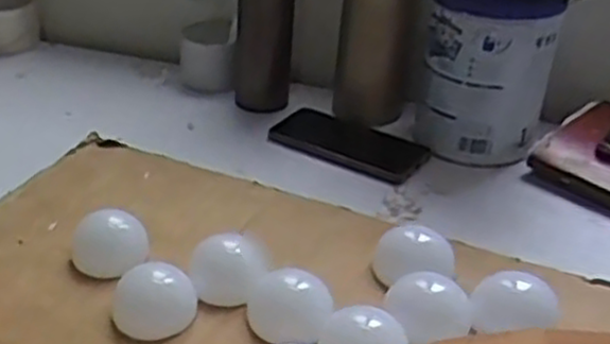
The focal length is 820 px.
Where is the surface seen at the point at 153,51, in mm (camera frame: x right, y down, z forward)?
(-203, -160, 1075)

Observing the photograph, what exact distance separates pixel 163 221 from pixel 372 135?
10.62 inches

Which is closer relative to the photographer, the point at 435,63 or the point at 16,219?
the point at 16,219

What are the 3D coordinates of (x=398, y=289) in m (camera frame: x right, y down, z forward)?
(0.070, 0.091, 0.643)

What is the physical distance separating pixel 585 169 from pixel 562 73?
159mm

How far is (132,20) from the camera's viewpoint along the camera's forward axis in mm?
1069

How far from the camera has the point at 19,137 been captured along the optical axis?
2.903 ft

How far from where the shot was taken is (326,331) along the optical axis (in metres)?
0.603

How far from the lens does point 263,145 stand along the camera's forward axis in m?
0.894

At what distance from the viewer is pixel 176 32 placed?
1.044 m

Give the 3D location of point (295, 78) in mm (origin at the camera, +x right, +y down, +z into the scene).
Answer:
(-15, -118, 1048)

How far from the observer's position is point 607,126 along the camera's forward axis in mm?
886

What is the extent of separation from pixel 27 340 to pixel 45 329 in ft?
0.059

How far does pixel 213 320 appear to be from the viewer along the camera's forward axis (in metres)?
0.632

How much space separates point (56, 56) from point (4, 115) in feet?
0.507

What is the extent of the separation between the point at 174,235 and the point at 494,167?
350 millimetres

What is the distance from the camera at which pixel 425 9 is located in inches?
34.15

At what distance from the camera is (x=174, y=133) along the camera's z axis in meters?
0.905

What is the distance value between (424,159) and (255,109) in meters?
0.218
